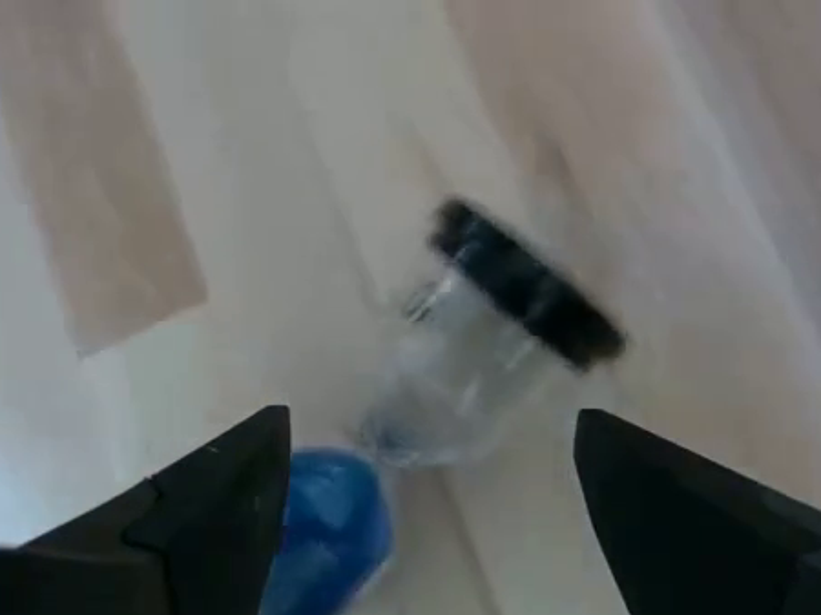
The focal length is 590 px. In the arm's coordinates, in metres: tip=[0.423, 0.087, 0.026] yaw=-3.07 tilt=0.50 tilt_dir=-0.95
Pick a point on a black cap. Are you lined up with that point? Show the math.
Black cap: at (533, 294)
Going straight down, the gripper lands at: (459, 417)
Gap right in the picture ≈ 0.018 m
Gap up in the picture ≈ 0.024 m
Picture right, in the arm's axes = (cos(yaw), sin(yaw)) = (cos(-3.07), sin(-3.07)) = (-0.997, -0.072)
Picture up, in the arm's axes = (-sin(yaw), cos(yaw)) = (0.072, -0.997)
Move = gap right · picture right + gap up · picture up = 0.018 · (-0.997, -0.072) + 0.024 · (0.072, -0.997) = (-0.016, -0.025) m
Goal = tip + move = (0.423, 0.087) + (-0.016, -0.025) = (0.407, 0.062) m
Length of the move = √((-0.016)² + (-0.025)²) = 0.030 m
Lined up (within 0.02 m)? 0.030 ≥ 0.02, so no
